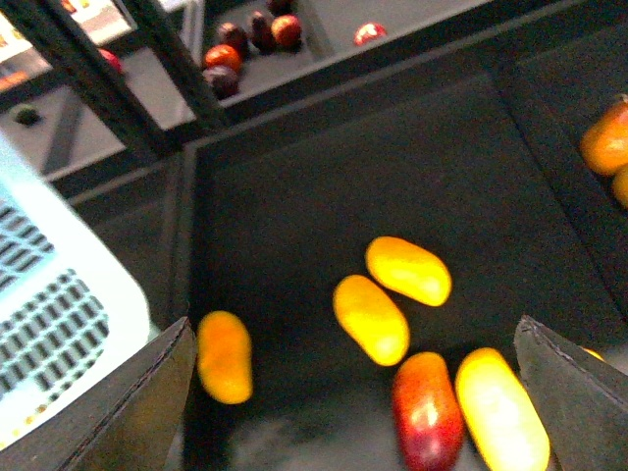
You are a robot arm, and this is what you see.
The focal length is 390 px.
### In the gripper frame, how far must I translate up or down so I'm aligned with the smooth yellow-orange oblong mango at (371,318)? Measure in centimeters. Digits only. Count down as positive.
23.3

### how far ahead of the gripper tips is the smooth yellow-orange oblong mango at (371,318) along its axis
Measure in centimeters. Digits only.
26.8

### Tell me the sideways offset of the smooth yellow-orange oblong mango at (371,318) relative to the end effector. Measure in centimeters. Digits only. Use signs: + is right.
5.6

